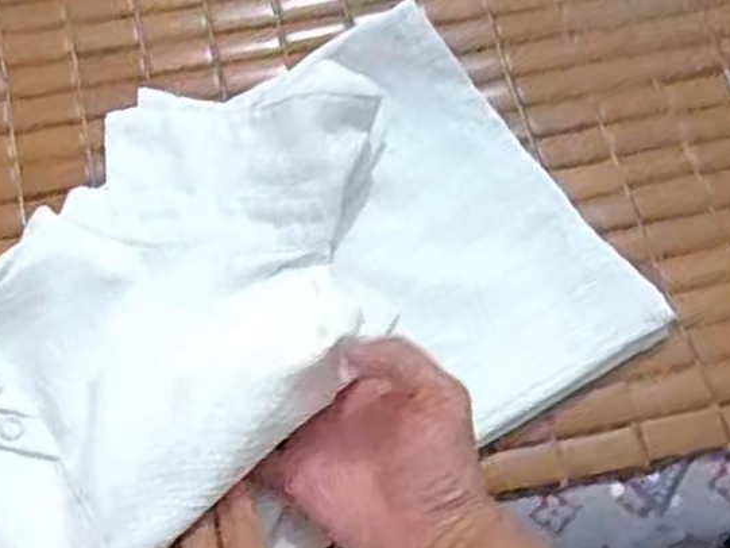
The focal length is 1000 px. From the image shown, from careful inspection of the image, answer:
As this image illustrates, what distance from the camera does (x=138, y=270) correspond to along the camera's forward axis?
502 mm

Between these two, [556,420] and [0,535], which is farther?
[556,420]

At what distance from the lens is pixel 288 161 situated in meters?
0.52

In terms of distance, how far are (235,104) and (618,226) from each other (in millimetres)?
220

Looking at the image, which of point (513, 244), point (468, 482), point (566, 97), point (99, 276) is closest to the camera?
point (468, 482)

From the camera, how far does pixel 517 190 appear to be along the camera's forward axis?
55.8cm

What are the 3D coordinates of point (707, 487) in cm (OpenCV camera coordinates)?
(17.0, 10.8, 51.2)

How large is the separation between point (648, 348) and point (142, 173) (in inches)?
11.10

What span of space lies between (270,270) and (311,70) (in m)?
0.12

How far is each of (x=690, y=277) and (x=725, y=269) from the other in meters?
0.02

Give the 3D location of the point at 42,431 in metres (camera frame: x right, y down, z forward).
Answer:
(-0.157, 0.076, 0.470)

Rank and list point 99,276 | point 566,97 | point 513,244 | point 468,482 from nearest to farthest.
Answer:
point 468,482 → point 99,276 → point 513,244 → point 566,97

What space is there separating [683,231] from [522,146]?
0.323 ft

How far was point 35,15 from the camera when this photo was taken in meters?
0.60

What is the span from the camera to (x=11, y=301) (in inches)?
19.03

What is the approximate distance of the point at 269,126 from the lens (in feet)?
1.74

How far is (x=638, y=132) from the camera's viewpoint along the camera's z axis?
587mm

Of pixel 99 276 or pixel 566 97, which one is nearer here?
pixel 99 276

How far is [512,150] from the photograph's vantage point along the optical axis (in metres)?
0.57

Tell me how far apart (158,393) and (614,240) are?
0.26 metres

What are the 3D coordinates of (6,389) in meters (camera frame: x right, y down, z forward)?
(-0.176, 0.056, 0.472)

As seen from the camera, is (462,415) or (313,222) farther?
(313,222)

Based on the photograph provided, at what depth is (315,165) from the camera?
1.714 ft
